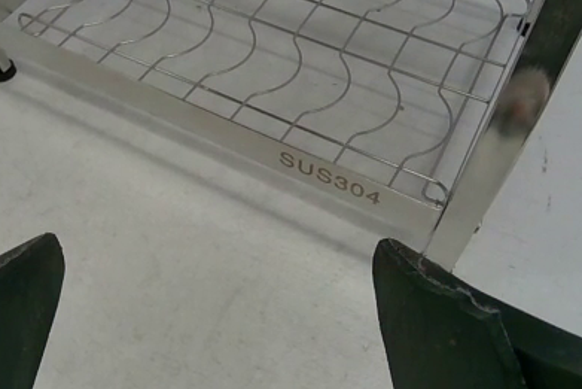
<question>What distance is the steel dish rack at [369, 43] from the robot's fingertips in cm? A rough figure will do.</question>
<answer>39</answer>
